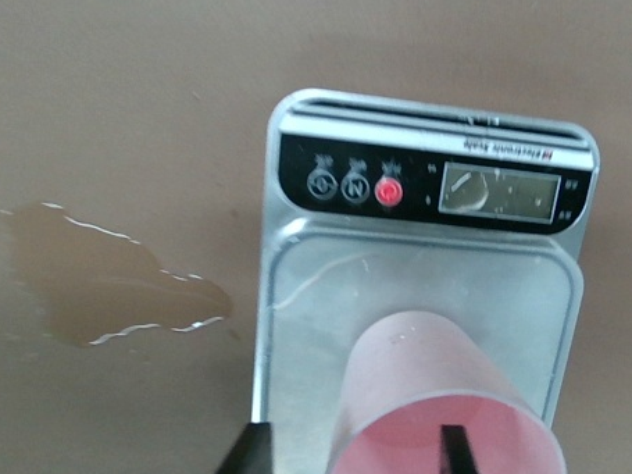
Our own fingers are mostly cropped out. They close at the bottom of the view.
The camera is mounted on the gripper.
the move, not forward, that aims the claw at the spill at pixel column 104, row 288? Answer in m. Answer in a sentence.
Jog 0.13 meters to the left and 0.04 meters up.

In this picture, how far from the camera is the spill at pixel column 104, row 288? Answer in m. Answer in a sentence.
The spill at pixel column 104, row 288 sits about 0.26 meters away.

